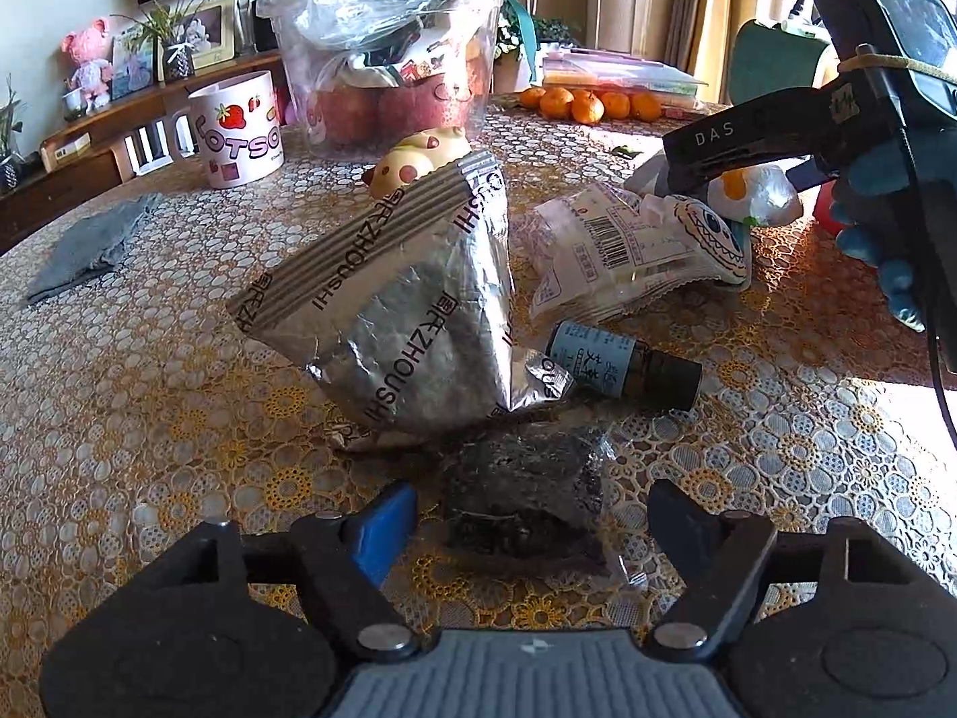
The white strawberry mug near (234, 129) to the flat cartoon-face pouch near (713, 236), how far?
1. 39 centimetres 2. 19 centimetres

1.

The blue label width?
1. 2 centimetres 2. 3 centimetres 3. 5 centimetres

2.

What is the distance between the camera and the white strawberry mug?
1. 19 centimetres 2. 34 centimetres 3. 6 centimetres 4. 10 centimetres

2.

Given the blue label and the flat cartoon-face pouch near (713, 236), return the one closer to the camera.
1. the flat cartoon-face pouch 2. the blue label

2.

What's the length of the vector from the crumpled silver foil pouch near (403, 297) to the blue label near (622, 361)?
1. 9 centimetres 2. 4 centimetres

1.

